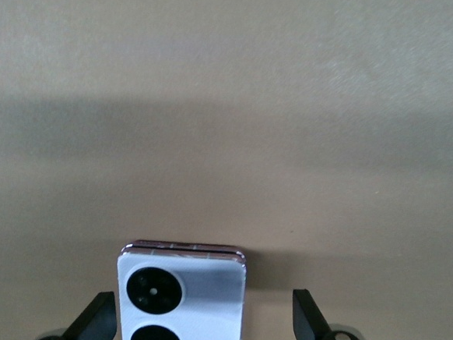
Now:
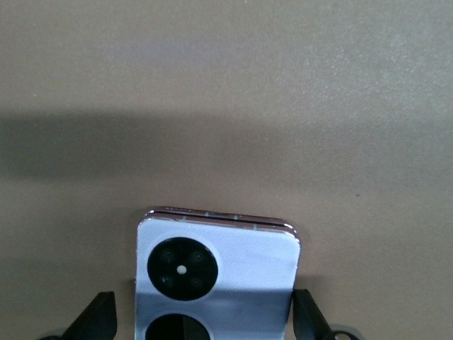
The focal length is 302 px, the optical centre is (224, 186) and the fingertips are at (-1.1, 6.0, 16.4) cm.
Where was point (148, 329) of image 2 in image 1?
[132, 337]
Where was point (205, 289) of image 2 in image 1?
[173, 305]
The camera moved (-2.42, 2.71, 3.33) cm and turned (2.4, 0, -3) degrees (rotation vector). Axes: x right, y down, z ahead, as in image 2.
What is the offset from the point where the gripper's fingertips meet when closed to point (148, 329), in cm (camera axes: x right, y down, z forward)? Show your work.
In image 1: (132, 337)
Lens distortion: small
Without the rotation = (132, 337) rotated by (-2.4, 0, 3) degrees = (122, 348)
Parallax in x = 122 − 148 = -26 px
Pixels from centre = 122 − 224 = -102 px
Depth = (focal length × move right − pixels from centre × move ahead) / parallax = (302 × (-2.42) − (-102) × 3.33) / (-26) = (-730.84 − (-339.66)) / (-26) = -391.18 / (-26) = 15.0 cm
Right of the camera = (x − centre x) × depth / focal length = (148 − 224) × 15.0 / 302 = -3.8 cm
Down from the camera = (y − centre y) × depth / focal length = (329 − 186) × 15.0 / 302 = 7.1 cm
Offset = (right, down, depth) − fingertips = (-3.8, 7.1, 15.0) − (-1.1, 6.0, 16.4) = (-2.7, 1.1, -1.4) cm
Would closing now pinch that exact spot? maybe
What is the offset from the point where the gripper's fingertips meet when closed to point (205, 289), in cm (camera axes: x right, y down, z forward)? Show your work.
In image 1: (173, 305)
Lens distortion: small
Without the rotation = (173, 305) rotated by (-2.4, 0, 3) degrees = (166, 317)
Parallax in x = 166 − 205 = -39 px
Pixels from centre = 166 − 224 = -58 px
Depth = (focal length × move right − pixels from centre × move ahead) / parallax = (302 × (-2.42) − (-58) × 3.33) / (-39) = (-730.84 − (-193.14)) / (-39) = -537.7 / (-39) = 13.8 cm
Right of the camera = (x − centre x) × depth / focal length = (205 − 224) × 13.8 / 302 = -0.9 cm
Down from the camera = (y − centre y) × depth / focal length = (289 − 186) × 13.8 / 302 = 4.7 cm
Offset = (right, down, depth) − fingertips = (-0.9, 4.7, 13.8) − (-1.1, 6.0, 16.4) = (0.2, -1.3, -2.6) cm
Would closing now pinch that exact spot? maybe
